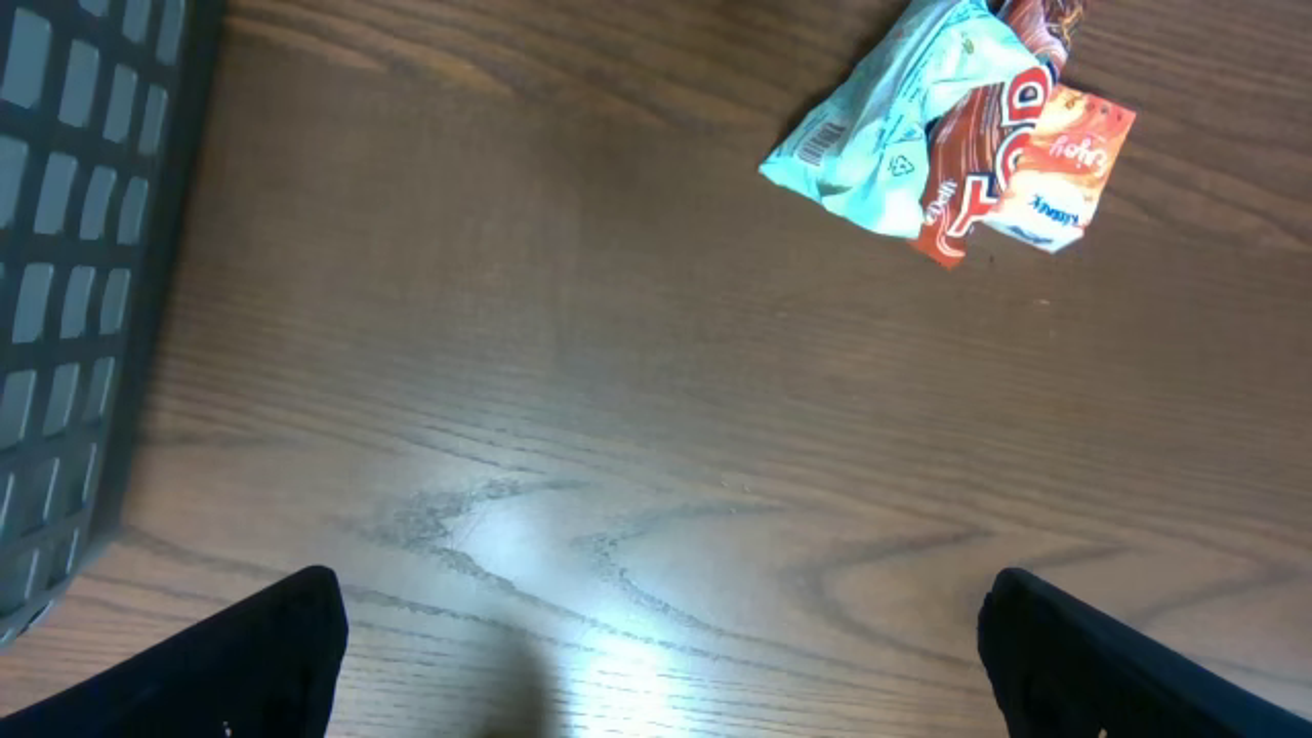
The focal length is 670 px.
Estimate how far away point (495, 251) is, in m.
0.321
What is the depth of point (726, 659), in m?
0.352
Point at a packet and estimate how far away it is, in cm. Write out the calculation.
Position in the image: (1046, 208)
Opposite edges: (1027, 240), (1098, 99)
Span in pixels = √((1098 − 1027)² + (240 − 99)²) = 158 px
Real span ≈ 7.1 cm
Depth = focal length × real span ÷ span in pixels = 670 × 7.1 ÷ 158 = 30.1 cm
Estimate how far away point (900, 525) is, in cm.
35.6
